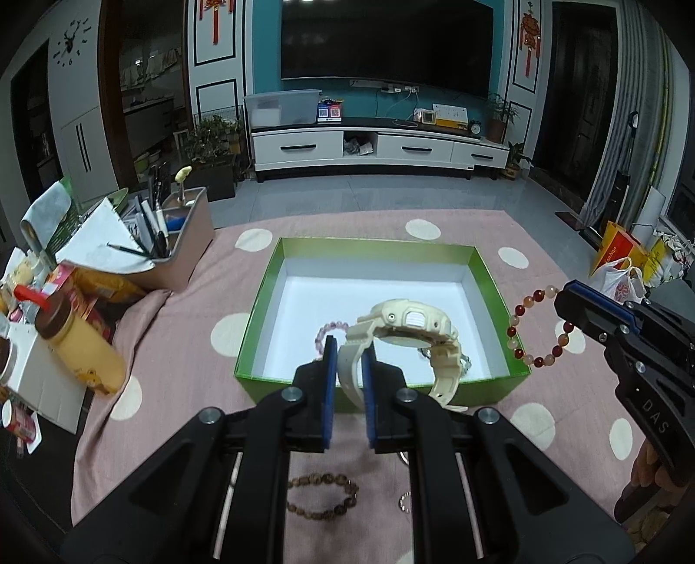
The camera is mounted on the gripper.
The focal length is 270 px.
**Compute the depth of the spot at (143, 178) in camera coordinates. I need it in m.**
Roughly 2.035 m.

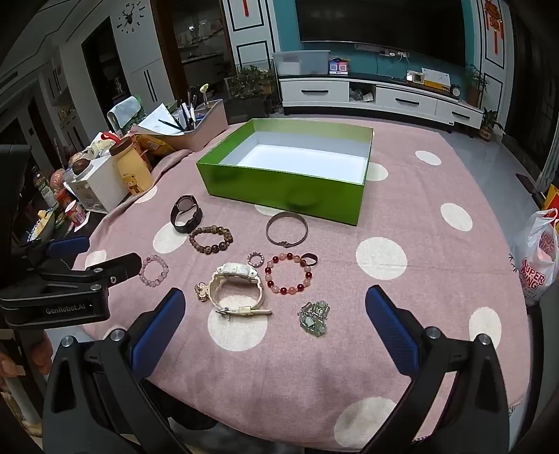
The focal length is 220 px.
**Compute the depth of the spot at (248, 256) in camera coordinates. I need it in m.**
Roughly 0.285 m.

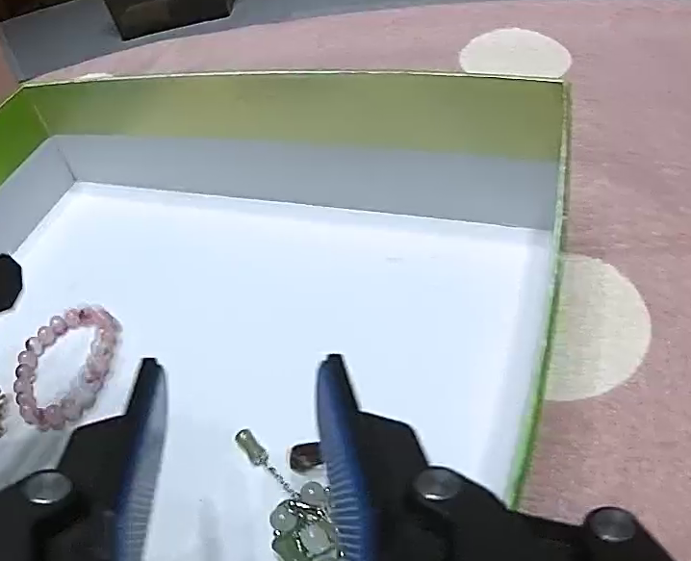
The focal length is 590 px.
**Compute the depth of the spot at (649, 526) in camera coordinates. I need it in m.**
Roughly 0.158 m.

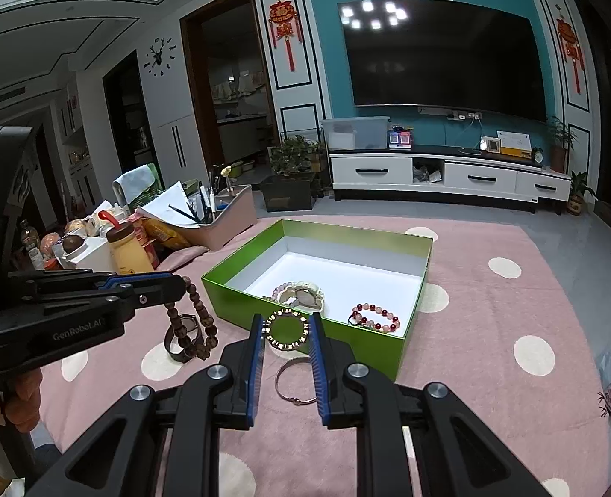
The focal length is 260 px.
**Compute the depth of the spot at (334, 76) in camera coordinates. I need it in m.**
Roughly 1.799 m.

